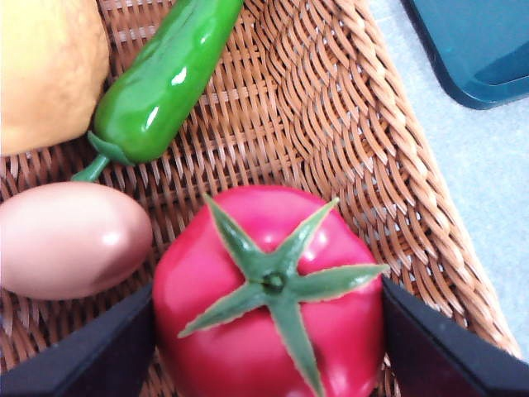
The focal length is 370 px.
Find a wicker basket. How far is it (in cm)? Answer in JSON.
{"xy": [331, 108], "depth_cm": 16.5}
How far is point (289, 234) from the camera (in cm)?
11.2
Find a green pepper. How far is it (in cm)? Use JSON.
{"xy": [169, 78], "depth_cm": 16.0}
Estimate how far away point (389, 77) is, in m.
0.145
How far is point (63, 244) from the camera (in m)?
0.132
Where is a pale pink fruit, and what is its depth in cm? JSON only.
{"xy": [70, 240], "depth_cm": 13.2}
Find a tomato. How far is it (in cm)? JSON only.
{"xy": [273, 332], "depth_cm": 10.3}
